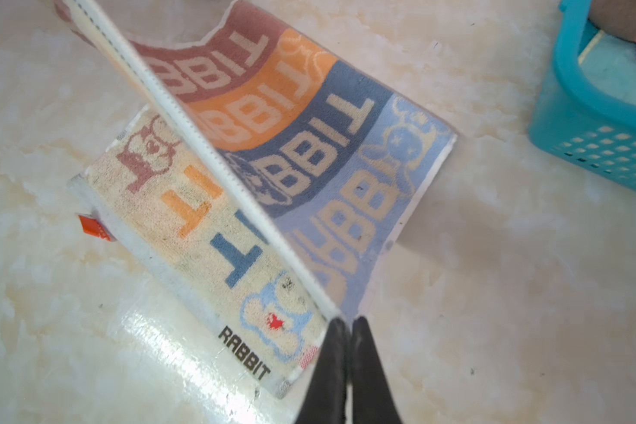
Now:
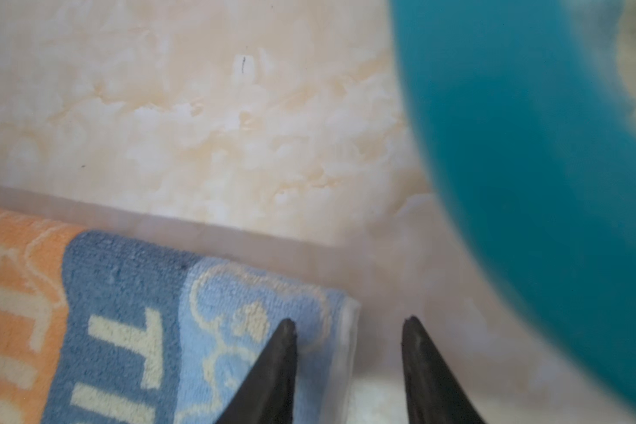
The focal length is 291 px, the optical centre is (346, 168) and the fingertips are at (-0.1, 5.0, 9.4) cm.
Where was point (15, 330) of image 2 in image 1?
[288, 85]
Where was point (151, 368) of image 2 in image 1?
[355, 124]
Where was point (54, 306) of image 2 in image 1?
[313, 83]
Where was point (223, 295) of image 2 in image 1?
[408, 106]
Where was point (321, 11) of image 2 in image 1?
[481, 44]
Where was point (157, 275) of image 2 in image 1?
[380, 88]
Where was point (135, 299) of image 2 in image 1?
[363, 94]
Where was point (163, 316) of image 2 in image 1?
[374, 105]
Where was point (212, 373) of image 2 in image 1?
[388, 134]
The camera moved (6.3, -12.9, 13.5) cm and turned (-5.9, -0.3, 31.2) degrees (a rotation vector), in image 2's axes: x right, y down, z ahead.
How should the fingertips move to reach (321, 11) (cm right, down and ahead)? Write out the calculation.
In image 1: (481, 44)
Lens distortion: small, but non-square pixels can throw off triangulation
Depth by eye ≈ 14.5 cm
Right of the camera ≈ -1.3 cm
Down from the camera ≈ -7.3 cm
From the fingertips = (right, down, depth) - fingertips = (-1.3, -7.3, 14.5) - (-0.1, 5.0, 9.4) = (-1.2, -12.3, 5.1) cm
Would the fingertips close on that exact spot? no
